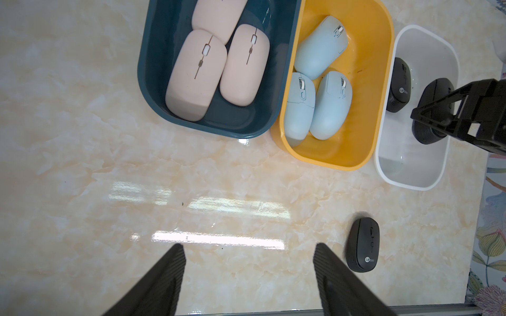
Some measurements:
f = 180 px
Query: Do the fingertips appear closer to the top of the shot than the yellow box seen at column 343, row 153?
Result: No.
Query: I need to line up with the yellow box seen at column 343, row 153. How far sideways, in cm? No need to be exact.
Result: 16cm to the right.
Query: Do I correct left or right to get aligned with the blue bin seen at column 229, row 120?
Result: Left.
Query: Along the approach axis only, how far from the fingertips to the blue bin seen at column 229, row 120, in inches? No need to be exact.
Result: 8in.
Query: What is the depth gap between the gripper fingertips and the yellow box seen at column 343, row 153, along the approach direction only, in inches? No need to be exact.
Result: 8in.
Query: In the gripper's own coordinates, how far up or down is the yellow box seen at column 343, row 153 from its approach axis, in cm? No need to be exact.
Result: 5cm down.
